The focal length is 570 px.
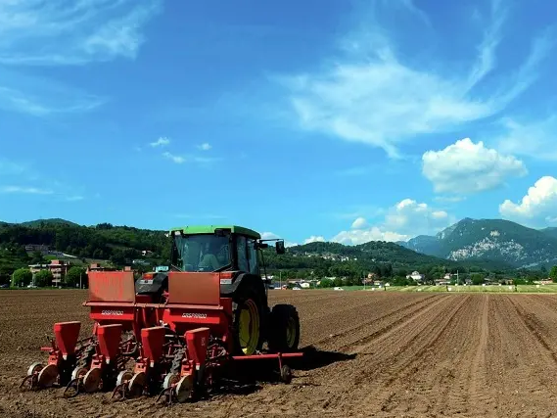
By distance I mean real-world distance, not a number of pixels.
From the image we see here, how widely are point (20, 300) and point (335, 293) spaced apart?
1636 inches

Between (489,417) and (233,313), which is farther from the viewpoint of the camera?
(233,313)

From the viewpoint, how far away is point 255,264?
1152cm

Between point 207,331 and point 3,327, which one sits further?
point 3,327

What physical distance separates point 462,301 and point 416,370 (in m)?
34.9

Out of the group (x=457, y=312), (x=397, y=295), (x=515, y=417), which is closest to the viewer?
(x=515, y=417)

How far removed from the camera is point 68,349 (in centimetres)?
860

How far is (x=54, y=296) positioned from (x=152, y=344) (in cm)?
4487

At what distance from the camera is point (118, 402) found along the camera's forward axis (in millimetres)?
7543

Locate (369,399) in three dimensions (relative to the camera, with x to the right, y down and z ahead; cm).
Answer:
(127, 266, 785)

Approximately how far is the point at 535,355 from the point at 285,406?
7.56 metres

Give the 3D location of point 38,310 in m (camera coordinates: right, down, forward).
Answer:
(-11.63, 4.95, 27.98)

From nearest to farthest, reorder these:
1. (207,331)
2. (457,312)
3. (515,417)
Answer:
1. (515,417)
2. (207,331)
3. (457,312)

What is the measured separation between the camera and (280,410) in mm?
7221

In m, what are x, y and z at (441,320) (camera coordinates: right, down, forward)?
(6.79, 4.64, 23.33)

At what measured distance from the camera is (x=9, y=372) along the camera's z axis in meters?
9.95

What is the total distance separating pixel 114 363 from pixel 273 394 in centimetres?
236

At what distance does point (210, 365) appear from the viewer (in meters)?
8.05

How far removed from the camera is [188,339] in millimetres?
7641

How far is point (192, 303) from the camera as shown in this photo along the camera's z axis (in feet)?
29.4

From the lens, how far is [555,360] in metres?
11.6

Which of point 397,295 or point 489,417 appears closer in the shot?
point 489,417

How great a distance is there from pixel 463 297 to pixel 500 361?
43.1 m
